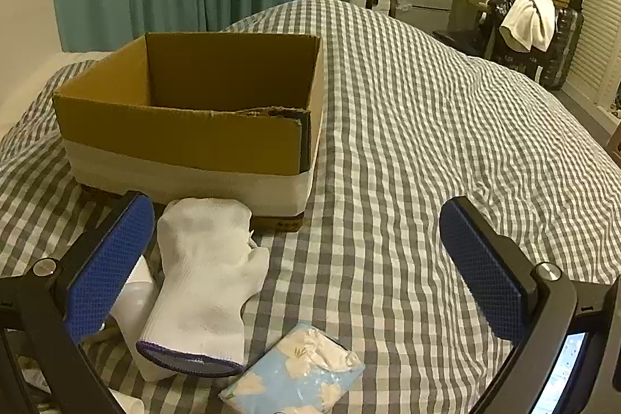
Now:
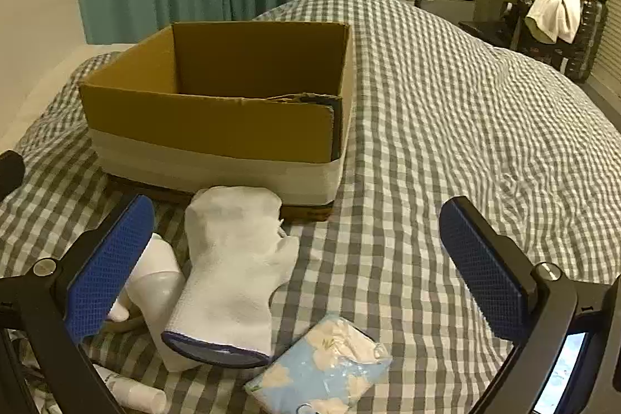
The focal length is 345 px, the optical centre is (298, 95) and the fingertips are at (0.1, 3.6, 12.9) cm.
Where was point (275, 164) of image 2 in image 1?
[246, 176]
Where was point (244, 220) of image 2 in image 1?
[214, 232]
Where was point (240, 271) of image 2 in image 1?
[212, 282]
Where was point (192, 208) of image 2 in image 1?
[164, 220]
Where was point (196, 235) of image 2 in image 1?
[168, 246]
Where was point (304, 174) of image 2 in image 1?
[274, 186]
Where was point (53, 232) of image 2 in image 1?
[28, 242]
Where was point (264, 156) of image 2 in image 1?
[234, 168]
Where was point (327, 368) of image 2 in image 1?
[300, 376]
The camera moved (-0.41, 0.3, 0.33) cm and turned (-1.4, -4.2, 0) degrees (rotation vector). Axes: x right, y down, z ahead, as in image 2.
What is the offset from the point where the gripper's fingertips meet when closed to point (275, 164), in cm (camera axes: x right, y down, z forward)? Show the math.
Match in image 1: (246, 176)
Lens distortion: small
With the camera's turn undone = (246, 176) rotated by (1.4, 4.2, 0) degrees = (272, 167)
Parallax in x = 272 - 275 = -3 px, too small to triangulate
Estimated depth ≈ 24.4 cm
Right of the camera = (x - centre x) · depth / focal length = (275 - 298) · 24.4 / 345 = -1.6 cm
Down from the camera = (y - centre y) · depth / focal length = (164 - 95) · 24.4 / 345 = 4.9 cm
From the fingertips = (right, down, depth) - fingertips = (-1.6, 4.9, 24.4) - (0.1, 3.6, 12.9) = (-1.7, 1.3, 11.5) cm
Between the fingers? no
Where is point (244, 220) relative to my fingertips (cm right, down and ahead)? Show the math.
Match in image 1: (214, 232)
Lens distortion: too large to triangulate
Estimated depth ≈ 21.1 cm
Right of the camera ≈ -3.5 cm
Down from the camera ≈ 8.1 cm
From the fingertips = (right, down, depth) - fingertips = (-3.5, 8.1, 21.1) - (0.1, 3.6, 12.9) = (-3.6, 4.5, 8.2) cm
Between the fingers? no
